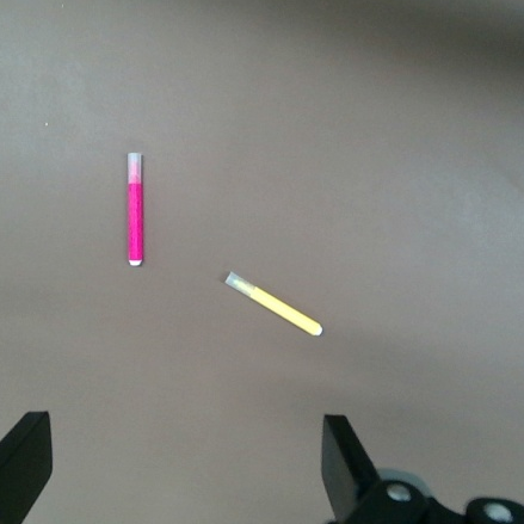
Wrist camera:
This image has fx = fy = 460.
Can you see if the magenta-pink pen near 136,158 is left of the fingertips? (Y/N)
Y
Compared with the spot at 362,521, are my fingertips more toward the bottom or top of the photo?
The fingertips are closer to the top edge than the spot at 362,521.
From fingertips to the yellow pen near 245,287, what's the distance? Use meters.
0.400 m, roughly.
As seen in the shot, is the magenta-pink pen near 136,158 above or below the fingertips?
In the shot, the magenta-pink pen near 136,158 is above the fingertips.
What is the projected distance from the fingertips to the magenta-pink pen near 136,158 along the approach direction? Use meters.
Approximately 0.402 m.
